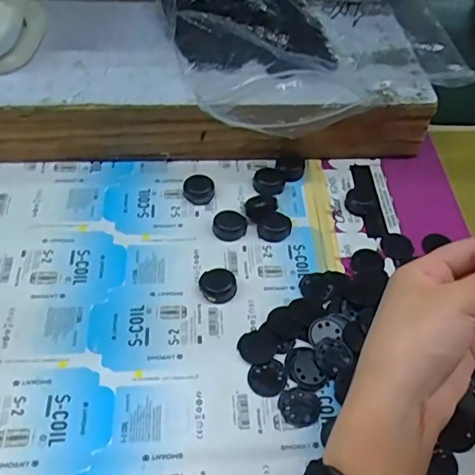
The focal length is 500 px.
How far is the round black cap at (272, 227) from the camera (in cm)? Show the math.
Opposite edges: (257, 227), (291, 227)
Real size ≈ 3.2 cm
Size in pixels = 291 - 257 = 34 px
Depth = focal length · real size / size in pixels = 500 · 3.2 / 34 = 47.1 cm
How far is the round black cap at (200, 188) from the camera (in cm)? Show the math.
Opposite edges: (182, 190), (214, 190)
Real size ≈ 3.0 cm
Size in pixels = 214 - 182 = 32 px
Depth = focal length · real size / size in pixels = 500 · 3.0 / 32 = 46.9 cm
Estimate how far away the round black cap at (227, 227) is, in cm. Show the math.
Opposite edges: (212, 225), (247, 225)
Real size ≈ 3.2 cm
Size in pixels = 247 - 212 = 35 px
Depth = focal length · real size / size in pixels = 500 · 3.2 / 35 = 45.7 cm
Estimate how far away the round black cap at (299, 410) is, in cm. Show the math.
Opposite edges: (277, 406), (321, 406)
Real size ≈ 3.2 cm
Size in pixels = 321 - 277 = 44 px
Depth = focal length · real size / size in pixels = 500 · 3.2 / 44 = 36.4 cm
